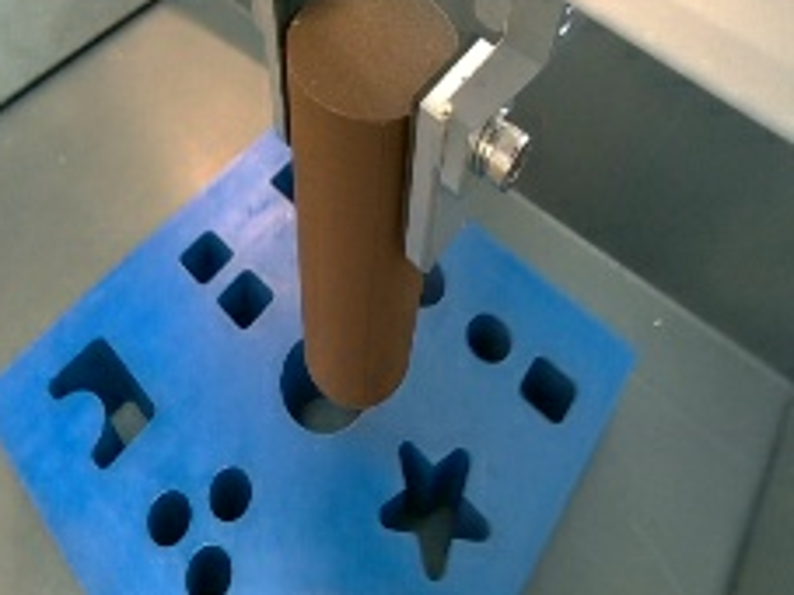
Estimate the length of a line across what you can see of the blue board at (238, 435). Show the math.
Real size ~ 24.3 cm
Opposite edges: (44, 336), (527, 582)
Size in pixels = sqrt((527 - 44)**2 + (582 - 336)**2) = 542 px
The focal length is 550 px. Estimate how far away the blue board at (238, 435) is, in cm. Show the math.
Distance = focal length * real size / size in pixels = 550 * 24.3 / 542 = 24.7 cm
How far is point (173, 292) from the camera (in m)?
0.29
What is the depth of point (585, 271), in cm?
35.5
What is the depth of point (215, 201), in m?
0.32
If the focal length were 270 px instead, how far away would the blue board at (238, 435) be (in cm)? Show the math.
Distance = focal length * real size / size in pixels = 270 * 24.3 / 542 = 12.1 cm
